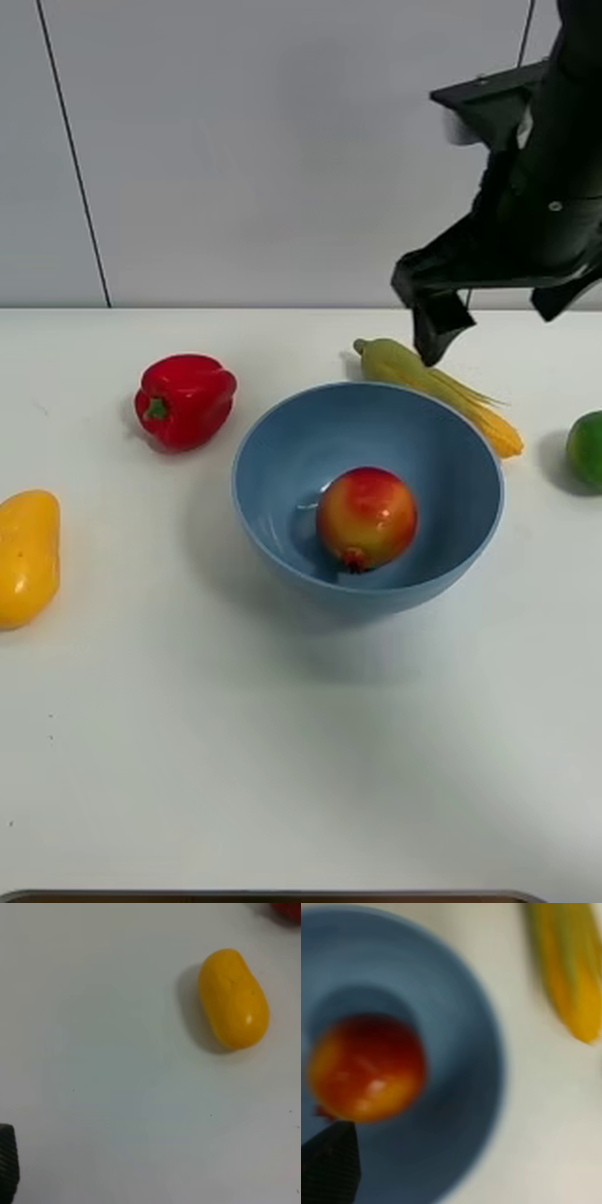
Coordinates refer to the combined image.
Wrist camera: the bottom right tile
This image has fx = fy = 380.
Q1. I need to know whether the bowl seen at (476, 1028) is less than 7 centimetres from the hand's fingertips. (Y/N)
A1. N

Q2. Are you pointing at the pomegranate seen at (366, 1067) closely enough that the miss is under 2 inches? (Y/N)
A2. N

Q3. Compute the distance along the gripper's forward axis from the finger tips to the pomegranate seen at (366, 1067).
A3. Around 4.7 inches to go.

